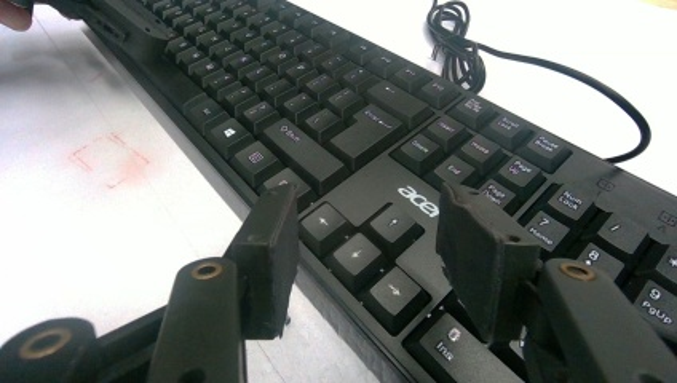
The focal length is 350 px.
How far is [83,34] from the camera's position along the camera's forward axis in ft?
0.943

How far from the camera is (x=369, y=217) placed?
0.140m

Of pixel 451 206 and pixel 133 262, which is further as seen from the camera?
pixel 133 262

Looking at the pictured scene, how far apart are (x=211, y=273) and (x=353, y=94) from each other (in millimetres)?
137

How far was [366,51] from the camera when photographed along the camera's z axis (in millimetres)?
208

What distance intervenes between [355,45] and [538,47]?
0.462ft

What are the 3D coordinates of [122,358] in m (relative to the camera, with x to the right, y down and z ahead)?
(-0.037, 0.029, 0.059)

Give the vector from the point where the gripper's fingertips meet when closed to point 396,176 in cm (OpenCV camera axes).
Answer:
(1.7, -1.3, 4.0)

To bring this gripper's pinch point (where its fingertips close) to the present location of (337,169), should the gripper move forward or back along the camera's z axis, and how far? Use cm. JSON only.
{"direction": "forward", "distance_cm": 4.0}

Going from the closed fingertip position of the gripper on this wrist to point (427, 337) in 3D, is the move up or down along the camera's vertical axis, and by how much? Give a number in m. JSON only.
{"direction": "down", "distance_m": 0.039}

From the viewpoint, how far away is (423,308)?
0.384 feet

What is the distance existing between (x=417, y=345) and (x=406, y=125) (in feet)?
0.336

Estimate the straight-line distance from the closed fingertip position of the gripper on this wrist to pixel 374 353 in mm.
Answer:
48

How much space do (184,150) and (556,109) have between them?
0.217 metres

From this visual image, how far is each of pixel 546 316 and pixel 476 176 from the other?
0.301 ft

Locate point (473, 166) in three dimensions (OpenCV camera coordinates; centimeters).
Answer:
(5.8, -1.0, 14.8)

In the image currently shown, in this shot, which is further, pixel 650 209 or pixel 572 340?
pixel 650 209

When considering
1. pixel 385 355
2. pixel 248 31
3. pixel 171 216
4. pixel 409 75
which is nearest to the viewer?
pixel 385 355

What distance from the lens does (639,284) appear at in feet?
0.377

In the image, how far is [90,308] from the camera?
0.137 m

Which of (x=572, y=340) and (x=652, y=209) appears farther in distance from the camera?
(x=652, y=209)

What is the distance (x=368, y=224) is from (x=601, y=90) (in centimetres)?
11.0

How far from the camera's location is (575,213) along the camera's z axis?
5.16 inches

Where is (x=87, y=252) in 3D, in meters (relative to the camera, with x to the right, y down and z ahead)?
(-0.112, 0.028, 0.154)

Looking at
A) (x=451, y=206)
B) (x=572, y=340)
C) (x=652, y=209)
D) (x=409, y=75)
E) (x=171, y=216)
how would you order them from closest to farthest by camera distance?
(x=572, y=340) → (x=451, y=206) → (x=652, y=209) → (x=171, y=216) → (x=409, y=75)

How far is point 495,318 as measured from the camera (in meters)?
0.073

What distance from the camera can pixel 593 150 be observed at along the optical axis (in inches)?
7.20
